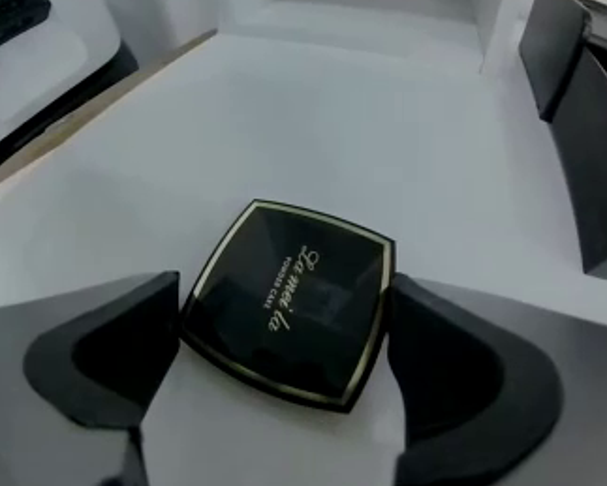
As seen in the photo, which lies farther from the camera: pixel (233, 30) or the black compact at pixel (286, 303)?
Pixel (233, 30).
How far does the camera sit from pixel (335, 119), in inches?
6.8 inches.
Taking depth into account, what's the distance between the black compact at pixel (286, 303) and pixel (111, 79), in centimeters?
64.6 centimeters.
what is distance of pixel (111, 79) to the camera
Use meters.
0.461 meters.
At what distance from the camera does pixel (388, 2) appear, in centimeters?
25.7 centimeters.
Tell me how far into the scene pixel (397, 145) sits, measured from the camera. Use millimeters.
160 millimeters.
